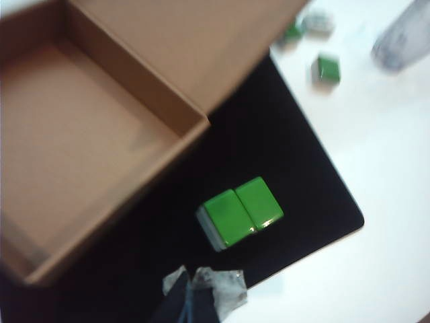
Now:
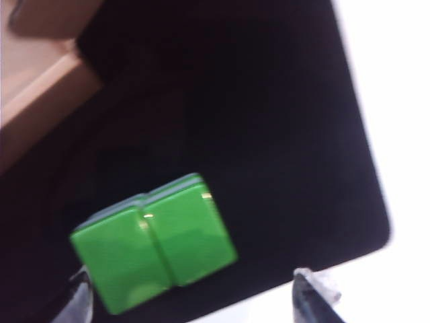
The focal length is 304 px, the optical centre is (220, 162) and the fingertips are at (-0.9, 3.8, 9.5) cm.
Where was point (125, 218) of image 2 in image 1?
[229, 195]
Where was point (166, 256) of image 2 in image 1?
[250, 213]
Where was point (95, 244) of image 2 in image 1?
[216, 207]
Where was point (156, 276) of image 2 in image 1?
[247, 223]
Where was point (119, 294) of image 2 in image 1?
[229, 231]
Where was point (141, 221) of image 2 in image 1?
[236, 196]
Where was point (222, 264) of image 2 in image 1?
[277, 216]
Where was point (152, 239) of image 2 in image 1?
[242, 205]
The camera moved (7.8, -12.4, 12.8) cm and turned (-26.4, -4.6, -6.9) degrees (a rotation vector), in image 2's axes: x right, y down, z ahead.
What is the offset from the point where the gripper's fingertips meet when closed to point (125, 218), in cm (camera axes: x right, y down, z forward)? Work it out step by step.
Match in image 1: (229, 195)
Lens distortion: small
With the camera's turn undone = (229, 195) rotated by (26.4, 4.6, 6.9) degrees = (260, 53)
Parallax in y = 53 − 218 = -165 px
Pixels from centre = 53 − 162 = -109 px
Depth = (focal length × move down − pixels from centre × move ahead) / parallax = (304 × (-12.4) − (-109) × 12.8) / (-165) = (-3769.6 − (-1395.2)) / (-165) = -2374.4 / (-165) = 14.4 cm
Right of the camera = (x − centre x) × depth / focal length = (125 − 220) × 14.4 / 304 = -4.5 cm
Down from the camera = (y − centre y) × depth / focal length = (218 − 162) × 14.4 / 304 = 2.7 cm
From the fingertips = (right, down, depth) − fingertips = (-4.5, 2.7, 14.4) − (-0.9, 3.8, 9.5) = (-3.6, -1.1, 4.9) cm
If I closed now, would that point be between the fingertips? no
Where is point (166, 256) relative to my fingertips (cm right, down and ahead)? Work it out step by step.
Match in image 1: (250, 213)
Lens distortion: small
With the camera's turn undone = (250, 213) rotated by (26.4, 4.6, 6.9) degrees = (279, 75)
Parallax in y = 75 − 256 = -181 px
Pixels from centre = 75 − 162 = -87 px
Depth = (focal length × move down − pixels from centre × move ahead) / parallax = (304 × (-12.4) − (-87) × 12.8) / (-181) = (-3769.6 − (-1113.6)) / (-181) = -2656 / (-181) = 14.7 cm
Right of the camera = (x − centre x) × depth / focal length = (166 − 220) × 14.7 / 304 = -2.6 cm
Down from the camera = (y − centre y) × depth / focal length = (256 − 162) × 14.7 / 304 = 4.5 cm
From the fingertips = (right, down, depth) − fingertips = (-2.6, 4.5, 14.7) − (-0.9, 3.8, 9.5) = (-1.7, 0.7, 5.2) cm
If I closed now, would that point be between the fingertips? no
